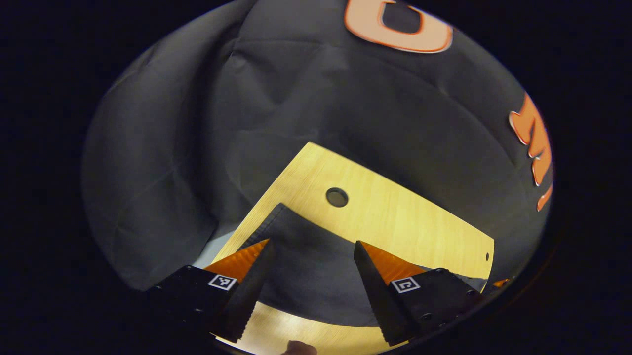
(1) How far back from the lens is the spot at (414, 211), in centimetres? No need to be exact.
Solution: 38
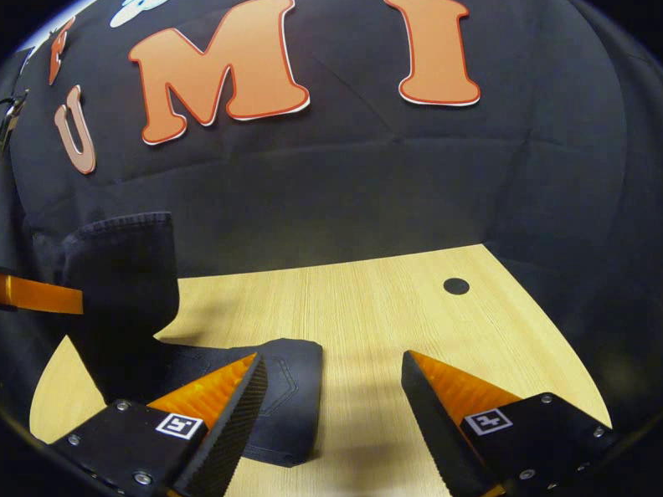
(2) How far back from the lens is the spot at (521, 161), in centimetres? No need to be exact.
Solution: 47
